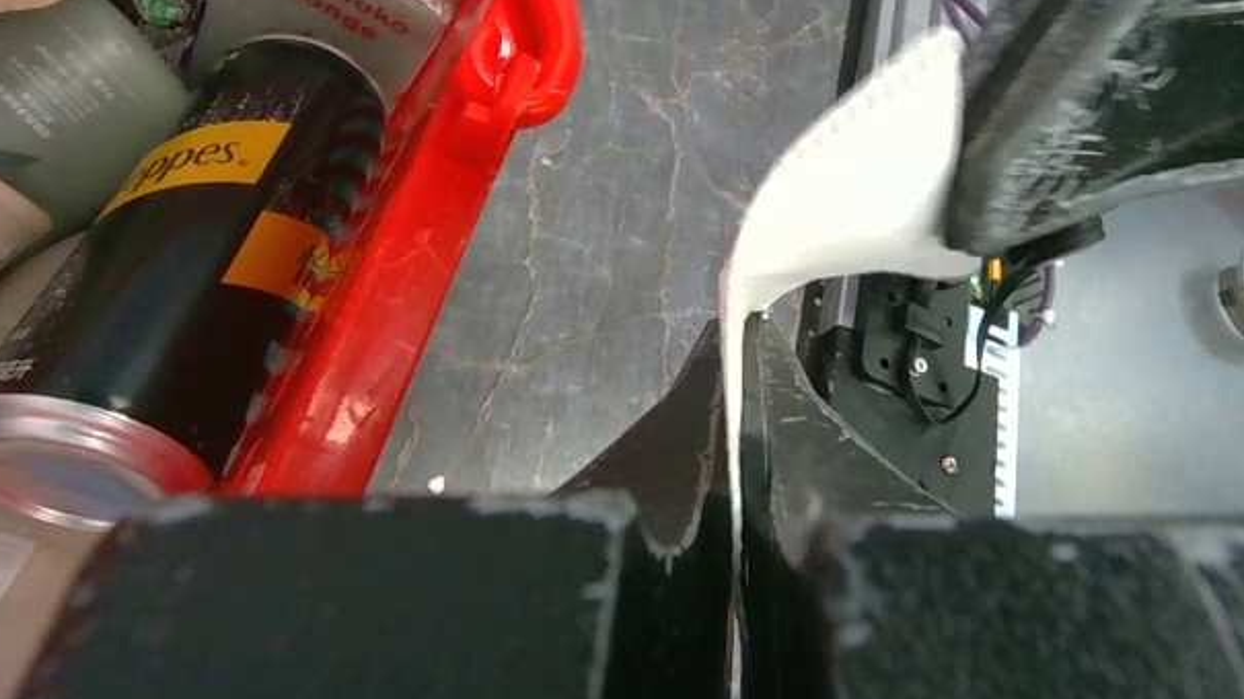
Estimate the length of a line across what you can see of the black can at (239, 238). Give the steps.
True span ≈ 15.0 cm
Opposite edges: (33, 514), (363, 74)
Span in pixels = √((363 - 33)² + (514 - 74)²) = 550 px
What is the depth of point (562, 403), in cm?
38.8
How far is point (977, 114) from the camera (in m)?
0.10
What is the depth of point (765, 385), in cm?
11.0
